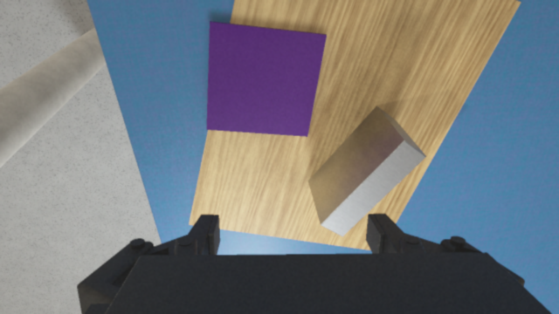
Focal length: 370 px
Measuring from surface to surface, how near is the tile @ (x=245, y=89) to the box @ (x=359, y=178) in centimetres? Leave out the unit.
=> 3.4
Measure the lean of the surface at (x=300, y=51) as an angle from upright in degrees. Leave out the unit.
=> 90
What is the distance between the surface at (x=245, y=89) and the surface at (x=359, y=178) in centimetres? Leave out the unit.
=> 12.2
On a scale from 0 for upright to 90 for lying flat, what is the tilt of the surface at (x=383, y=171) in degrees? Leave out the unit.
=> 89
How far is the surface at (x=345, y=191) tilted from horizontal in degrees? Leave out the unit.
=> 90
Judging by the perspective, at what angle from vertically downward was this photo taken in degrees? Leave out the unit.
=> 32
